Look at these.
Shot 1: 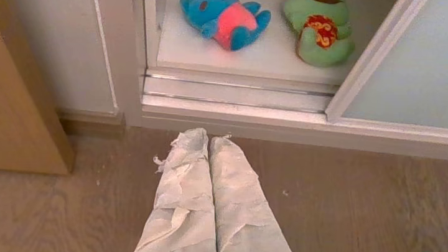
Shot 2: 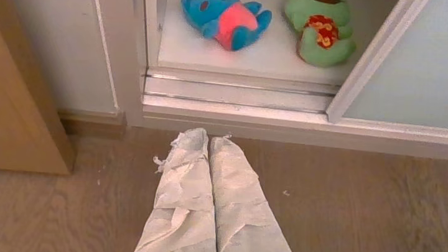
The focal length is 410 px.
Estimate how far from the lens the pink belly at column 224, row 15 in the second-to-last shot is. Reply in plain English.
81.2 centimetres or so.
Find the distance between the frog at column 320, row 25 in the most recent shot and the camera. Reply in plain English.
83.4 centimetres from the camera.
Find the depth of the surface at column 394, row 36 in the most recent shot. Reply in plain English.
Around 62.1 centimetres.
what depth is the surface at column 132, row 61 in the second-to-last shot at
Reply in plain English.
The surface at column 132, row 61 in the second-to-last shot sits about 65.4 centimetres away.
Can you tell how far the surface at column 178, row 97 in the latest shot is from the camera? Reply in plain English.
81.0 centimetres from the camera.
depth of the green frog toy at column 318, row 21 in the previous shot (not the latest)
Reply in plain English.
I'd estimate 84.0 centimetres.
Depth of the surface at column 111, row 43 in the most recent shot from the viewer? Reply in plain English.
Estimated at 60.6 centimetres.
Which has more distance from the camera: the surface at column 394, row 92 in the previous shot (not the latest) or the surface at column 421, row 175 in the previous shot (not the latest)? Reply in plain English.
It's the surface at column 421, row 175 in the previous shot (not the latest).
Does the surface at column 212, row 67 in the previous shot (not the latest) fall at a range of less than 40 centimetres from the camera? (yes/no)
No
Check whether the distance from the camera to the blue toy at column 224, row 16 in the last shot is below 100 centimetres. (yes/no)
Yes
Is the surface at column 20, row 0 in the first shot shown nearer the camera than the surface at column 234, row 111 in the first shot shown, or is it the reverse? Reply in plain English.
the surface at column 20, row 0 in the first shot shown
